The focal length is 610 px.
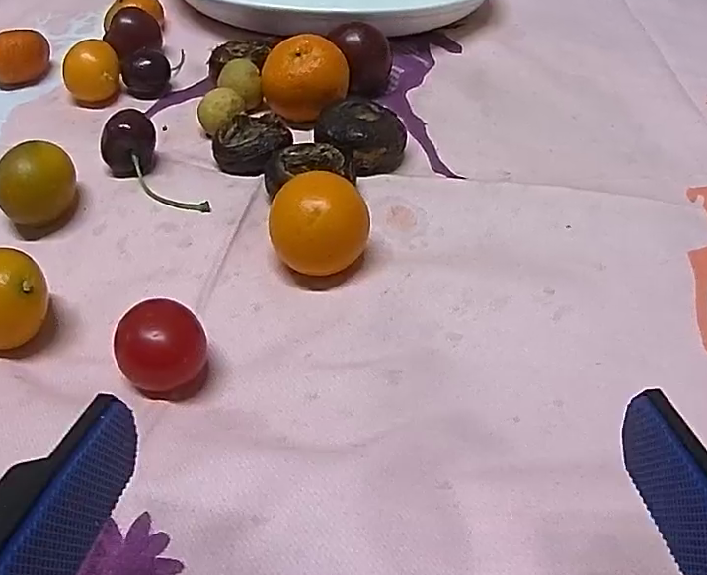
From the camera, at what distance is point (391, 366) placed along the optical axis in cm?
19.7

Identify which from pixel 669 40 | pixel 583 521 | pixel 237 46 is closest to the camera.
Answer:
pixel 583 521

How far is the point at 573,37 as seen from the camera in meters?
0.39

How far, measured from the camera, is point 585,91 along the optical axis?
33.7 centimetres

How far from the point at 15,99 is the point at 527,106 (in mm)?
309

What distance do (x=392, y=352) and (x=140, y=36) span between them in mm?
260

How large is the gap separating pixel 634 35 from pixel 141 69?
35.6 centimetres

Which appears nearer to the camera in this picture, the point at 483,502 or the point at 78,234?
the point at 483,502

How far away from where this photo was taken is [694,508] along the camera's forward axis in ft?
0.25

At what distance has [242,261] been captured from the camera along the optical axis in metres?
0.23

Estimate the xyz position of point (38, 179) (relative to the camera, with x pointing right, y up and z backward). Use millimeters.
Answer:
(-131, 42, -224)

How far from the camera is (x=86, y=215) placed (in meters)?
0.25

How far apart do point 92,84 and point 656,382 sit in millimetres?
312

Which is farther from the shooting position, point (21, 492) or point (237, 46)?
point (237, 46)

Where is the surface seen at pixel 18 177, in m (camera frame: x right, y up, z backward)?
(-0.139, 0.042, -0.222)

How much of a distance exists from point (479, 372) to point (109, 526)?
0.12 metres

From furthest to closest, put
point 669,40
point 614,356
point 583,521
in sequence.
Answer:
point 669,40 → point 614,356 → point 583,521

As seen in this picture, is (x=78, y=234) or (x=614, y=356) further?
(x=78, y=234)

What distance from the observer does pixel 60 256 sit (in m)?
0.23

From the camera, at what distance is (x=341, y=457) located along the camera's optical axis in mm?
166

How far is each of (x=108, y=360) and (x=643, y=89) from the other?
1.121 ft

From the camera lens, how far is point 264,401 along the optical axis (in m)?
0.19

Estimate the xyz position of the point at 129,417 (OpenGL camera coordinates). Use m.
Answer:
(-0.042, -0.025, -0.107)
